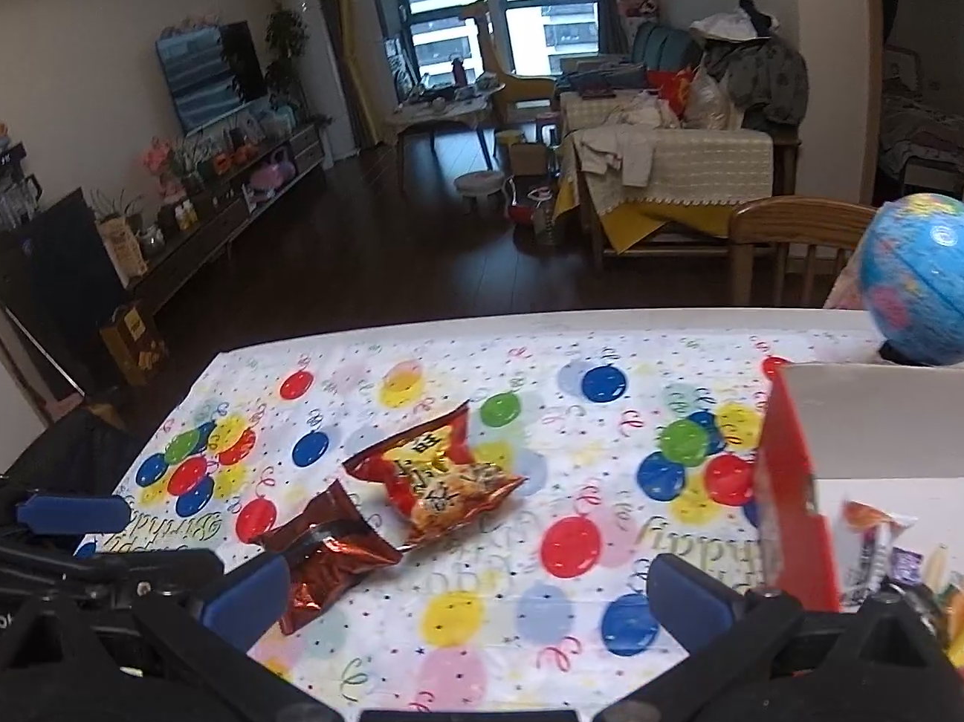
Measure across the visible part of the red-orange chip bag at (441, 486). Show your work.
Real span: about 8.0 cm
Edges: (410, 428), (462, 524)
Apparent span = sqrt((462 - 410)^2 + (524 - 428)^2) = 109 px
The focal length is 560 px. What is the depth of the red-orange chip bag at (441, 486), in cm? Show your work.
Distance from the camera = focal length * real span / apparent span = 560 * 8.0 / 109 = 41.1 cm
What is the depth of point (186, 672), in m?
0.06
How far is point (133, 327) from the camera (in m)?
2.02
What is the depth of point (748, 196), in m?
1.65
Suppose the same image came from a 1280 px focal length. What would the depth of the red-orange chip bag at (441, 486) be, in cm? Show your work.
Distance from the camera = focal length * real span / apparent span = 1280 * 8.0 / 109 = 93.9 cm
